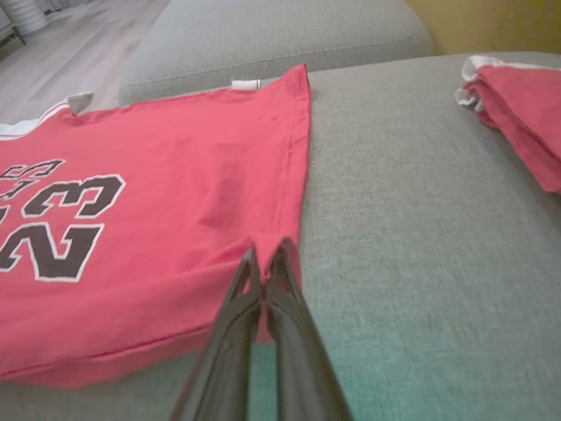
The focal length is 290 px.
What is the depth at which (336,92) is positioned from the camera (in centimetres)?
28.4

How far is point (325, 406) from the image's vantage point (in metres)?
0.050

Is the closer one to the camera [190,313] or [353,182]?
[190,313]

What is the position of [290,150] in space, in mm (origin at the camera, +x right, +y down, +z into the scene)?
(7, -43, 215)

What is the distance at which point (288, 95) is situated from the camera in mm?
274

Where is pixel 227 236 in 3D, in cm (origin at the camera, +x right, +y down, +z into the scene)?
(-3.1, 1.5, 16.7)

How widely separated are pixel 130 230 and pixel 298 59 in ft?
1.289

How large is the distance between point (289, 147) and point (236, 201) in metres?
0.061

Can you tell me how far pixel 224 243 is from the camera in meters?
0.162

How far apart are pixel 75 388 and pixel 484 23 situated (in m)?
0.610

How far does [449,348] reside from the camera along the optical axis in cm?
12.6

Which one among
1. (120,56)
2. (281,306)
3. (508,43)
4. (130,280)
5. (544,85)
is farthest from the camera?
(120,56)

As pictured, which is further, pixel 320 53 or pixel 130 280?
pixel 320 53

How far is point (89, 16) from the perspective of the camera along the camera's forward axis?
2468 mm

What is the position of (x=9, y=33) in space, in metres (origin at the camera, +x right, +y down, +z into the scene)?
(-2.110, -1.393, 2.108)

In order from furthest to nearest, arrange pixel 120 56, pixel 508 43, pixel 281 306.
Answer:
pixel 120 56 → pixel 508 43 → pixel 281 306

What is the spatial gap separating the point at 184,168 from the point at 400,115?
0.575ft

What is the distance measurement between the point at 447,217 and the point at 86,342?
0.196 meters

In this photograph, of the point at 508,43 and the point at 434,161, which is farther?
the point at 508,43

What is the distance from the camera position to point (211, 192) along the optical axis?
189 millimetres

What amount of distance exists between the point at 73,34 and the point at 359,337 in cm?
292.6

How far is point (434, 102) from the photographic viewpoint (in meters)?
0.252

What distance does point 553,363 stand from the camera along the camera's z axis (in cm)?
11.9
